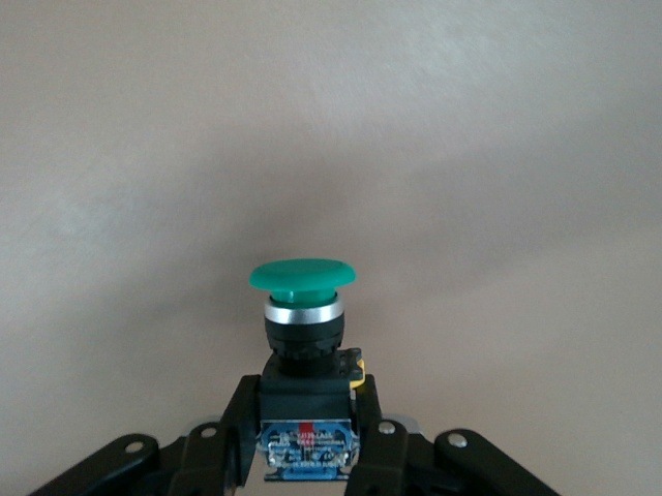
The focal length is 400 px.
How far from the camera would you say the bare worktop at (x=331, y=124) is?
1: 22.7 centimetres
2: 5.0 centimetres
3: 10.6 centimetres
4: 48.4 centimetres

1

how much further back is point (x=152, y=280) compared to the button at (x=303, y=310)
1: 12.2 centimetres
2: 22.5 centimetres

1

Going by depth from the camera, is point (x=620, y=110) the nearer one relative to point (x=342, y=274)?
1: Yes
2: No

2

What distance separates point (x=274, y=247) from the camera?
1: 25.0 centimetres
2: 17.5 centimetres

1

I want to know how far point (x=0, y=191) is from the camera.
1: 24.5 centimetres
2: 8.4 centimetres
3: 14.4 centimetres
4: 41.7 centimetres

1

